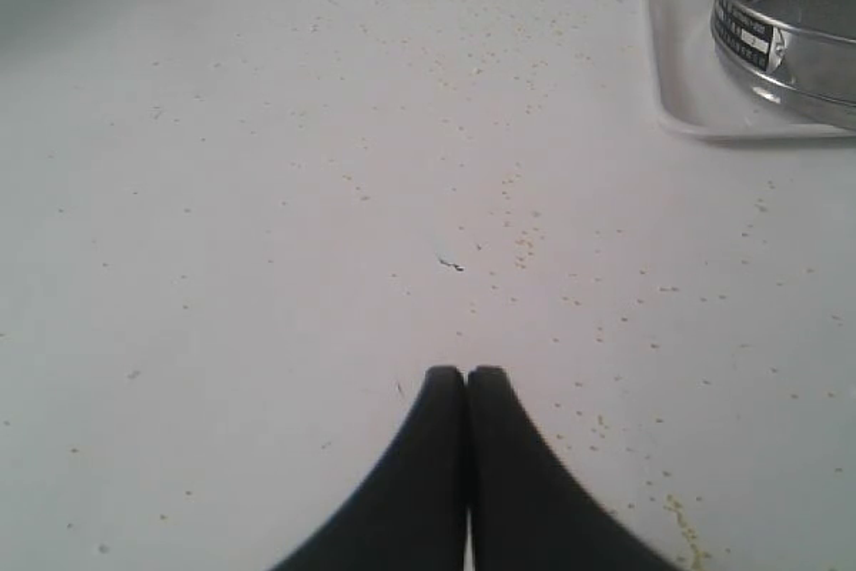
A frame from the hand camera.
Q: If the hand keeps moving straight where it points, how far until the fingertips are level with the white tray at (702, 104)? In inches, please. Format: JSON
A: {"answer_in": 11.8}
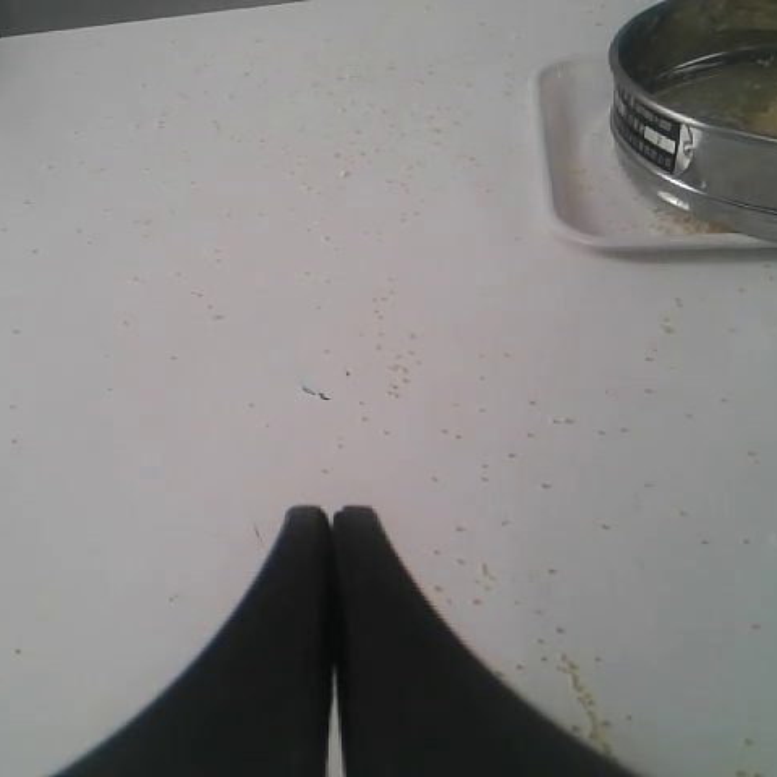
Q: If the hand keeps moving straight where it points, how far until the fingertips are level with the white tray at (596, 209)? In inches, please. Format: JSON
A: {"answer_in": 11.9}
